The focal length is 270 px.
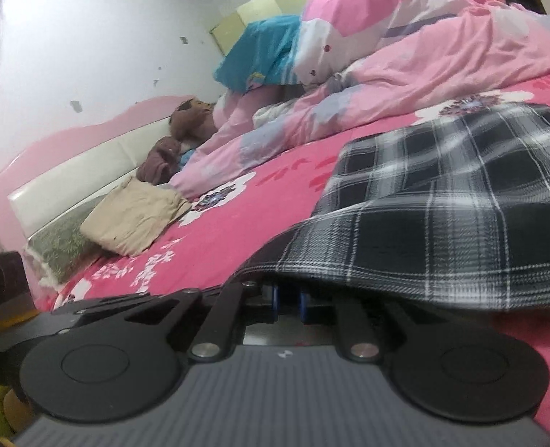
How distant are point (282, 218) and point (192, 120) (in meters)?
1.145

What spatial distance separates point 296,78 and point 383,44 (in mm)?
320

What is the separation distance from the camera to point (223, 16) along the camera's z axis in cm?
256.3

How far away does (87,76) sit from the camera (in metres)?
1.140

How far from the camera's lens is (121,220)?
65.2cm

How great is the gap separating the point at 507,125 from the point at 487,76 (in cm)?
42.2

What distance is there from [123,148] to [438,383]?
59.55 inches

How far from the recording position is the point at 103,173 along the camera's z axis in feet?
3.628

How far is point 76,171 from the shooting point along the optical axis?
3.215ft

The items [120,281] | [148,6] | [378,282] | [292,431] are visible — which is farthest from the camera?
[148,6]

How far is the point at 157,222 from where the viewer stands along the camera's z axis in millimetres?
655

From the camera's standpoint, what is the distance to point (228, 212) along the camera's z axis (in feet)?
1.621

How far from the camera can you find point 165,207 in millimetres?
697

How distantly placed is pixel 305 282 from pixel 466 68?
2.006 ft

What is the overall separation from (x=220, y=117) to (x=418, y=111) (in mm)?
895

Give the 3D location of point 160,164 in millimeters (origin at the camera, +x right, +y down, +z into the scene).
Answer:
(-508, -253, 1098)

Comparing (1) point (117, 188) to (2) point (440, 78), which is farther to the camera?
(1) point (117, 188)

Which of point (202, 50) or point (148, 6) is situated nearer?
point (148, 6)

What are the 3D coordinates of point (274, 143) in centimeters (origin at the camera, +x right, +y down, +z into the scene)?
(-0.4, -24.6, 80.8)

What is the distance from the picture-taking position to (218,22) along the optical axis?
2.510 meters

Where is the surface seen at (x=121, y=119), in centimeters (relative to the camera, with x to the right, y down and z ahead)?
(-87.7, -57.3, 127.0)

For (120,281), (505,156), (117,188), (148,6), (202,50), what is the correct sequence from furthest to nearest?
(202,50)
(148,6)
(117,188)
(120,281)
(505,156)

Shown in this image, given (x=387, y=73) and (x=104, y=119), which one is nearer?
(x=387, y=73)
